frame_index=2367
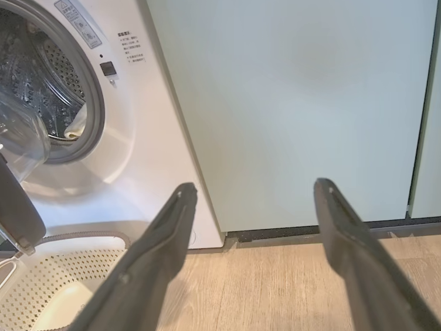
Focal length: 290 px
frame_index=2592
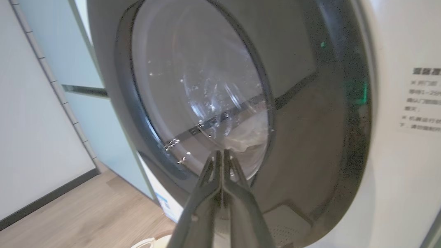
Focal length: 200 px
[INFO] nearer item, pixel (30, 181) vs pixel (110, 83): Pixel (110, 83)
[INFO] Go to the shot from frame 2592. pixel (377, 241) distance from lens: 187 millimeters
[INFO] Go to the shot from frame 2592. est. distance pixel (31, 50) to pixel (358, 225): 1163 millimeters
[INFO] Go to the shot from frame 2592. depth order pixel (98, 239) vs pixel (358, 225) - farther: Pixel (98, 239)
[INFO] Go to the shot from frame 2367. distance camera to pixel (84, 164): 644 millimeters
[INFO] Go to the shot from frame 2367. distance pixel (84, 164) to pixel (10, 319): 358 millimeters
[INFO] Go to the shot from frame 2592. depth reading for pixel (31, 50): 797 millimeters
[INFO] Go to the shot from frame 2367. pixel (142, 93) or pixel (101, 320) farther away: Pixel (142, 93)
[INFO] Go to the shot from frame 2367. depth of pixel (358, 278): 72 millimeters
